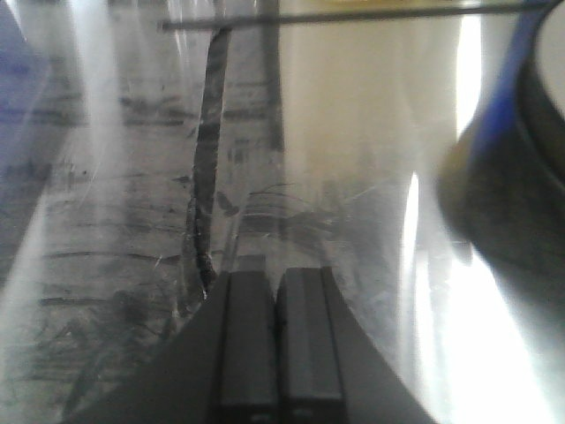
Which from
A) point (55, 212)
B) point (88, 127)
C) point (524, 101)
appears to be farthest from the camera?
point (88, 127)

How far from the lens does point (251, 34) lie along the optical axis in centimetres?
38.1

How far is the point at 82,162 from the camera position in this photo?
0.293 metres

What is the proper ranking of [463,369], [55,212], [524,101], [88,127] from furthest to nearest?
1. [88,127]
2. [55,212]
3. [524,101]
4. [463,369]

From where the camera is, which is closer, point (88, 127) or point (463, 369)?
point (463, 369)

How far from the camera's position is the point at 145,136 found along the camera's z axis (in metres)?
0.306

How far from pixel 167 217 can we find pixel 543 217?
21.8 centimetres

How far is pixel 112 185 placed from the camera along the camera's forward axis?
0.915 feet

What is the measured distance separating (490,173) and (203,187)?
0.178m

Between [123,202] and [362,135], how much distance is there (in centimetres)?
16.2

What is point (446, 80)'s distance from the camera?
13.02 inches

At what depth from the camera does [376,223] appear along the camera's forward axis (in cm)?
25.2

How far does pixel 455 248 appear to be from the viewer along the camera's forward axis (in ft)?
0.790

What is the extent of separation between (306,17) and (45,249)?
0.288 metres

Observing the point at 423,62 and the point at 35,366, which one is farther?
the point at 423,62

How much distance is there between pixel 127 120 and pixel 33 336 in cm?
15.9

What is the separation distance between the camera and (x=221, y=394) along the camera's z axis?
0.226 ft

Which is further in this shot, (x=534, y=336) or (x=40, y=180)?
(x=40, y=180)

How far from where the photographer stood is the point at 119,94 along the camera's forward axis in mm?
336

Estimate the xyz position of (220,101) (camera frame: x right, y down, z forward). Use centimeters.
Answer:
(-3.9, -6.9, 32.6)

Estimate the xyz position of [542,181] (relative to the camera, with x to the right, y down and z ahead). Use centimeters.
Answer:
(16.4, -0.7, 26.8)

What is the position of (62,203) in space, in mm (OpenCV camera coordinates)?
(-130, 6, 272)

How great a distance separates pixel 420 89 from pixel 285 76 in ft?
0.335
